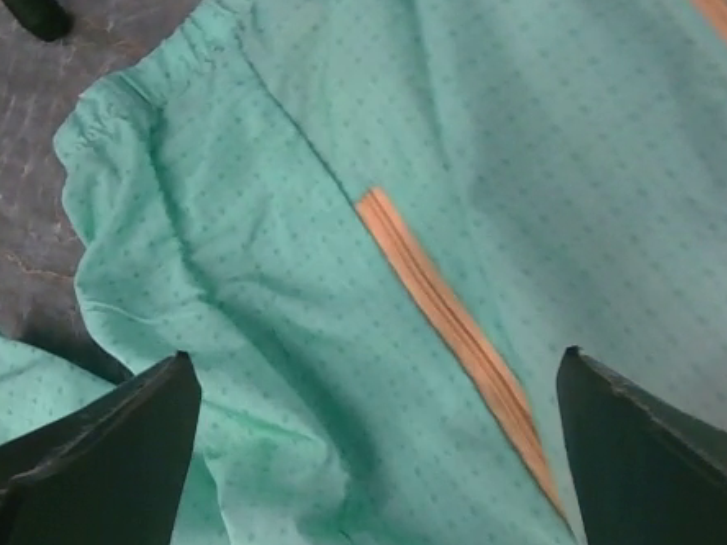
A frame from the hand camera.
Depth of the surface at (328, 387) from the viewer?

Roughly 9.3 in

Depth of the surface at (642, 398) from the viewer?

Roughly 4.5 in

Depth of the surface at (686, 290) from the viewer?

Roughly 7.8 in

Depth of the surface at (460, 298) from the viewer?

Roughly 8.9 in

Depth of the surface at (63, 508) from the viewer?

Roughly 3.5 in

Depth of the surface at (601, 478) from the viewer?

Roughly 4.8 in

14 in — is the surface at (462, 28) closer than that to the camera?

Yes

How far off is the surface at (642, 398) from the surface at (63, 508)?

Roughly 3.4 in

